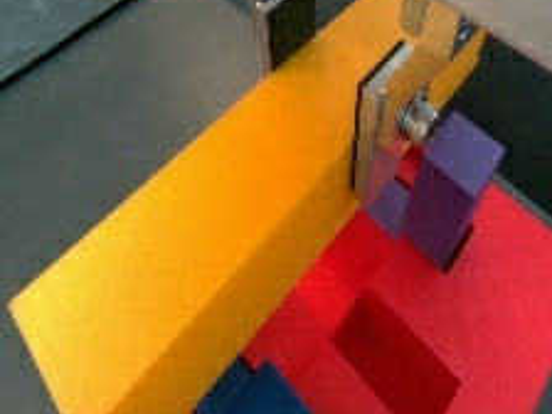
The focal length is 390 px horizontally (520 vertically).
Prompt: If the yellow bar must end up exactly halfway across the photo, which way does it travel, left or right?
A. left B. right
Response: B

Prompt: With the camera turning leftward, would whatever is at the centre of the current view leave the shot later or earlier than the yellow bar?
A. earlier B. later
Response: A

